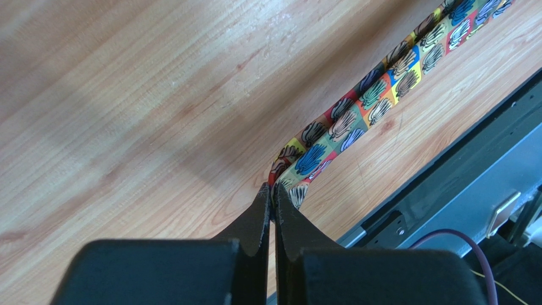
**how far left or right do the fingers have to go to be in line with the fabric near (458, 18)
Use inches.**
Around 4.0 inches right.

